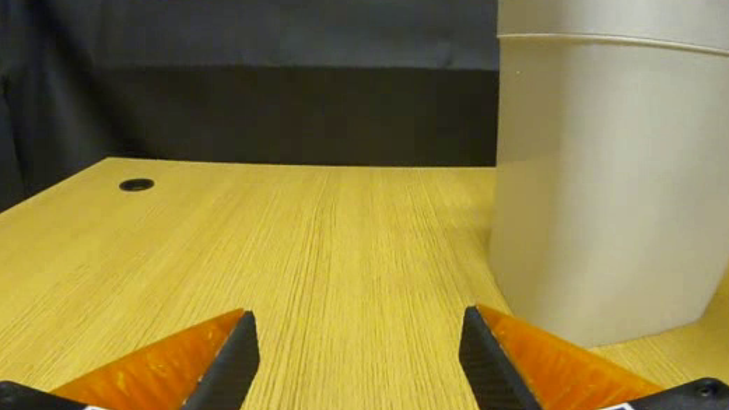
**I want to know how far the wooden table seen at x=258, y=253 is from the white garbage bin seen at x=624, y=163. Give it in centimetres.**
34.0

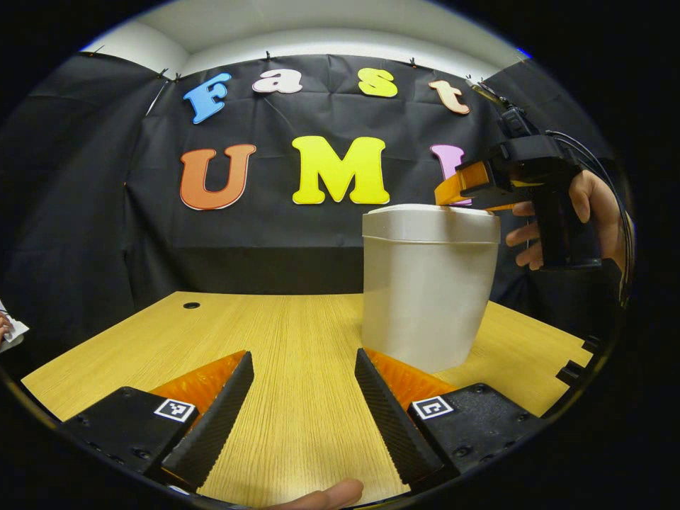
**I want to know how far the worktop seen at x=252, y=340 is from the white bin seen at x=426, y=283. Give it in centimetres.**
35.4

